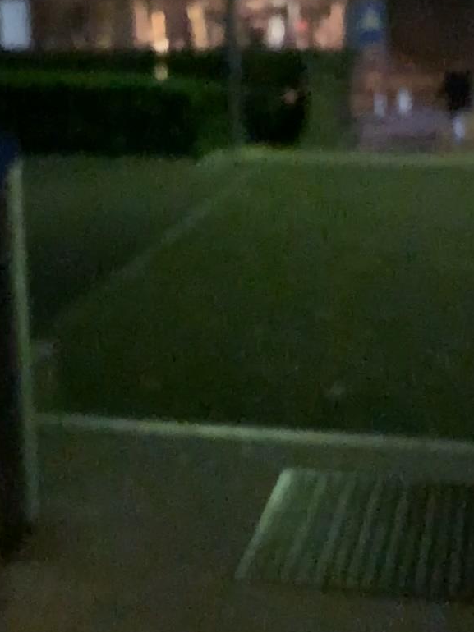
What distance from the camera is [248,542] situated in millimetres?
3436

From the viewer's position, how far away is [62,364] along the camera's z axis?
4.84 metres

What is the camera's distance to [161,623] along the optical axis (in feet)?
9.96

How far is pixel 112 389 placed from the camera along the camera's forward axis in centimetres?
463

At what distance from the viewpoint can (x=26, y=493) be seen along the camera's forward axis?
12.0 feet

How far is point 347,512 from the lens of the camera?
141 inches
